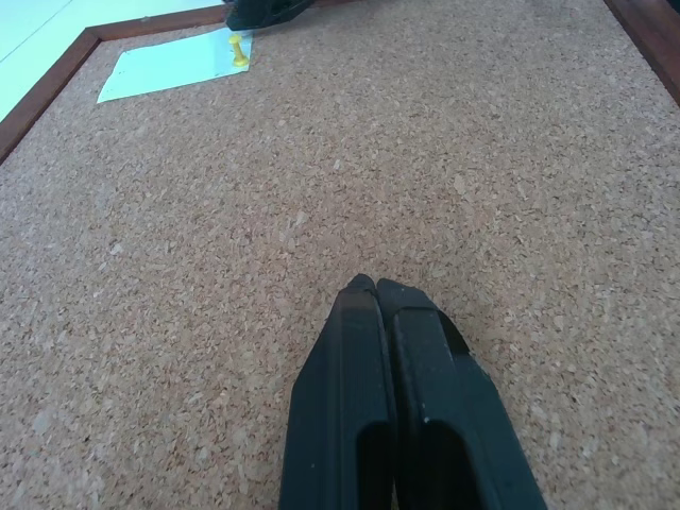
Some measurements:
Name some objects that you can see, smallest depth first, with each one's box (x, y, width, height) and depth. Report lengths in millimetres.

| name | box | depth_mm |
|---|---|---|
| cork board | [0, 0, 680, 509] | 127 |
| yellow push pin | [228, 34, 21, 33] | 198 |
| light green paper | [98, 28, 154, 75] | 207 |

